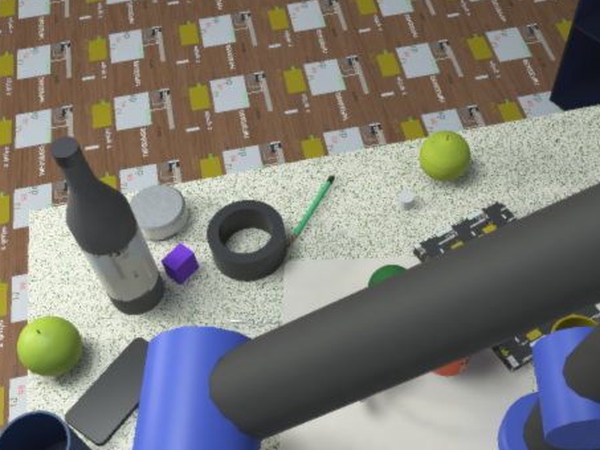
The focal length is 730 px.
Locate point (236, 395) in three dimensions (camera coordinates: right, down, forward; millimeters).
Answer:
(-42, 113, 480)

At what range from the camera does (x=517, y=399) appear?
2.940ft

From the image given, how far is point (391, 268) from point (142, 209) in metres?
0.377

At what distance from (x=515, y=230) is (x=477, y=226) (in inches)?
23.82

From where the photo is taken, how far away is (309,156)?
6.684 feet

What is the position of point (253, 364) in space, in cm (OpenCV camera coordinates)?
(-3.1, 9.3, 48.1)

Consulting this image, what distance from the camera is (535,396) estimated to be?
0.860m

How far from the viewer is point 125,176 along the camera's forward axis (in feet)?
6.694

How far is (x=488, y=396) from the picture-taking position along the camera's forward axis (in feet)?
2.957

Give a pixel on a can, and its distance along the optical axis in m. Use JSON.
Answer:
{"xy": [160, 212], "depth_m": 1.067}

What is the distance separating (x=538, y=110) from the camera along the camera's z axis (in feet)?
6.827

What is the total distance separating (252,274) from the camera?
101.4cm

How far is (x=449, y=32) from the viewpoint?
229.6 cm

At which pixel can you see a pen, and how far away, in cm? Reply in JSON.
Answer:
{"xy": [311, 209], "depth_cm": 108.3}
